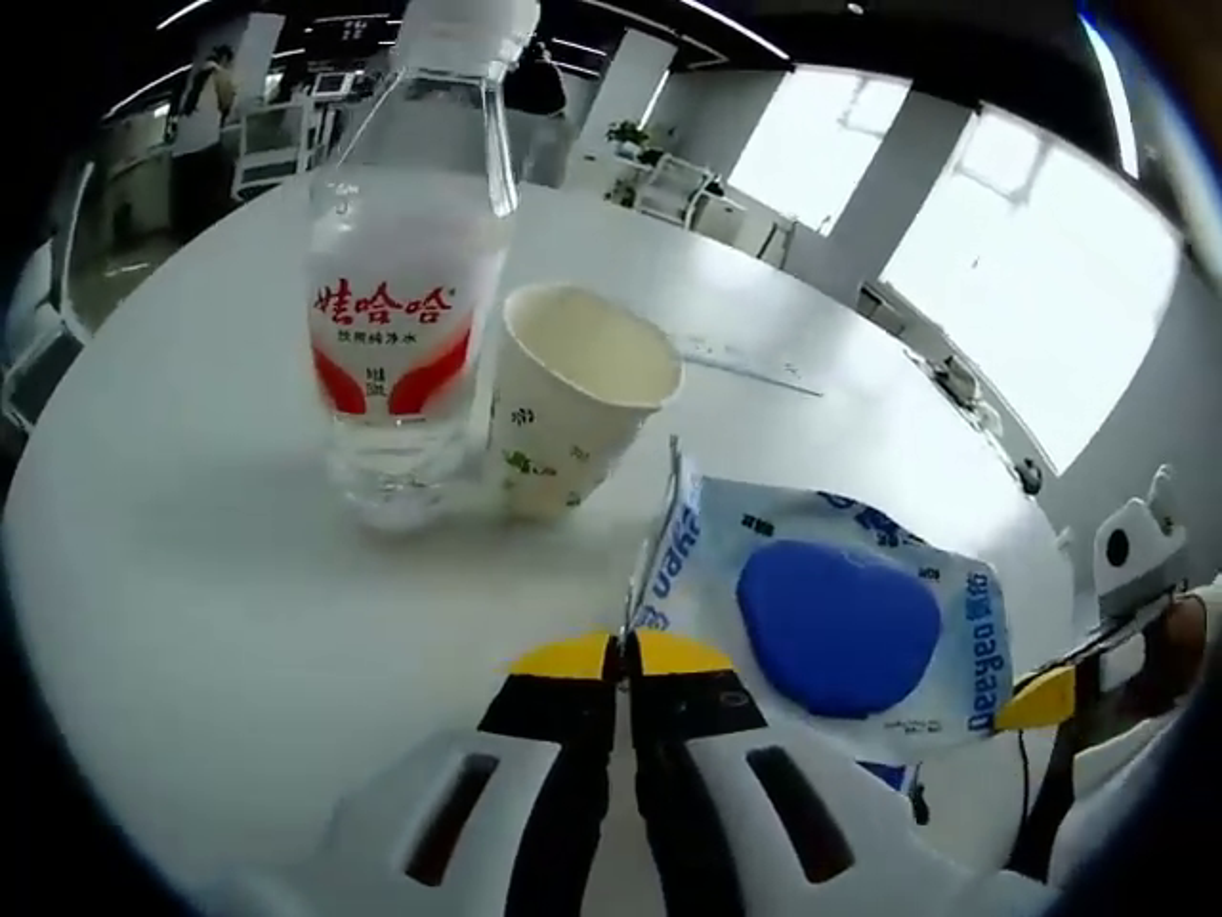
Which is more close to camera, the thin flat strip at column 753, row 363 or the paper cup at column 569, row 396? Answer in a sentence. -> Pretty sure it's the paper cup.
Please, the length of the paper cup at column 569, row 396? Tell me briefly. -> Approximately 89 mm.
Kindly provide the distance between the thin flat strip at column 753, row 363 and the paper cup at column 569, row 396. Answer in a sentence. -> I get 316 mm.
